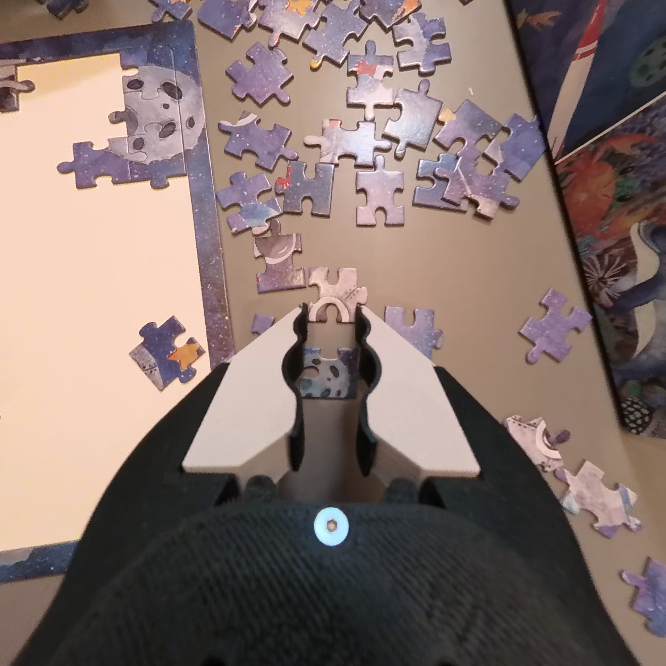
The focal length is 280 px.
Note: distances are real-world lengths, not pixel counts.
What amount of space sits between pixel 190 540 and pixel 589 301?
205 millimetres

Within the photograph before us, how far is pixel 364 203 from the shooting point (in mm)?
160

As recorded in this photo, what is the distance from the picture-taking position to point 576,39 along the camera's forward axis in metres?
0.14

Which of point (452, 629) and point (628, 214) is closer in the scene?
point (452, 629)

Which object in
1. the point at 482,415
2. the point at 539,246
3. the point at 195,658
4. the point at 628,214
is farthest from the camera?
the point at 539,246

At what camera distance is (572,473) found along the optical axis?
14.8 cm

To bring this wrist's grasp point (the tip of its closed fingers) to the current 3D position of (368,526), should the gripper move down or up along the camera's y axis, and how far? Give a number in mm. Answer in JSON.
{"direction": "down", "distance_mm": 49}

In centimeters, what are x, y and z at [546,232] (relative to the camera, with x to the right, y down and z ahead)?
(12.1, -5.7, 15.8)

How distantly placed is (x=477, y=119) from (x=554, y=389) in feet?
0.52

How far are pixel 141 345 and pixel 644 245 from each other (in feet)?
0.84

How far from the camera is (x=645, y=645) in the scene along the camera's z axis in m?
0.14

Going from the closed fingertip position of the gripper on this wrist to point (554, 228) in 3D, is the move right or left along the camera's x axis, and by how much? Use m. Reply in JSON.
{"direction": "right", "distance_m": 0.125}

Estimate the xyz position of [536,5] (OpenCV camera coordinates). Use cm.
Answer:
(11.1, -17.8, 15.2)

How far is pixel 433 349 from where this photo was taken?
0.15m

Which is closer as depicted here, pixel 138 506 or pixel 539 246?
pixel 138 506

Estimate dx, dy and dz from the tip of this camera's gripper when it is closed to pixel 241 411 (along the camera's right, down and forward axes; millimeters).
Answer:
(-25, 36, -76)

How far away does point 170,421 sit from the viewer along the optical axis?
73 millimetres

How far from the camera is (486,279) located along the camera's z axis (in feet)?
0.51

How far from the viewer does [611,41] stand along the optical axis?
12.9 centimetres

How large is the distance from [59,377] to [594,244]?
0.968 feet

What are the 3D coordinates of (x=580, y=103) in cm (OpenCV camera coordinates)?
(12.6, -11.7, 14.3)

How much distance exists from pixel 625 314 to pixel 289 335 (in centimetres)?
16.6

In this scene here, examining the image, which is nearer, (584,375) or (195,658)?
(195,658)

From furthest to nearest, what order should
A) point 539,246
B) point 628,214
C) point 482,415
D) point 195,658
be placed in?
point 539,246, point 628,214, point 482,415, point 195,658

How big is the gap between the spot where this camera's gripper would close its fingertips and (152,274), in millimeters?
103

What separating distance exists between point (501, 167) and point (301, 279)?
5.15 inches

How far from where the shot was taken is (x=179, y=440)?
0.225 ft
